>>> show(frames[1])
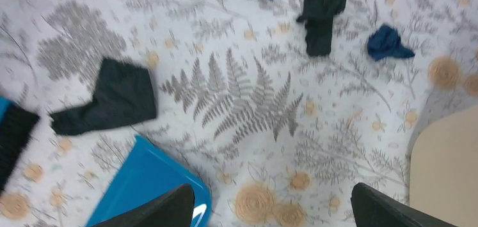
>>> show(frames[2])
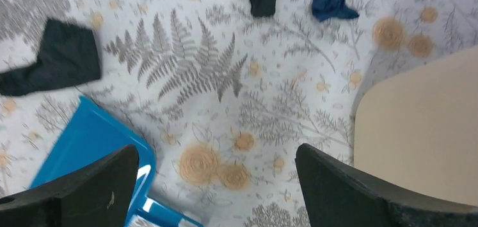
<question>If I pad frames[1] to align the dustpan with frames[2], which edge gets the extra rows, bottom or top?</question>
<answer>bottom</answer>
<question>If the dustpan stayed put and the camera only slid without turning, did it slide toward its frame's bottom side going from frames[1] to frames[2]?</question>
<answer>yes</answer>
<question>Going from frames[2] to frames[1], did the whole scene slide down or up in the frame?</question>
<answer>down</answer>
